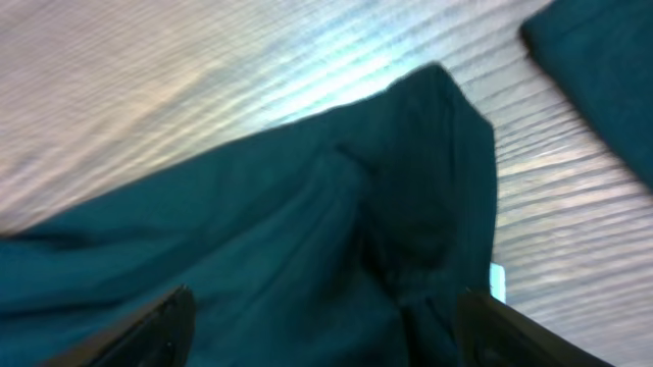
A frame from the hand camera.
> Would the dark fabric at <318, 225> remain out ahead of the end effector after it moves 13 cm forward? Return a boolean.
false
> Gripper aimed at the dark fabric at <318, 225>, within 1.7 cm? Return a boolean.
false
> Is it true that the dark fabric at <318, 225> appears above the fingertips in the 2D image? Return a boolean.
true
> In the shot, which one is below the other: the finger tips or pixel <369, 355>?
pixel <369, 355>
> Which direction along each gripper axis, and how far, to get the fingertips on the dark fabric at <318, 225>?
left by 0.3 cm, then down by 3.9 cm, then forward by 10.5 cm
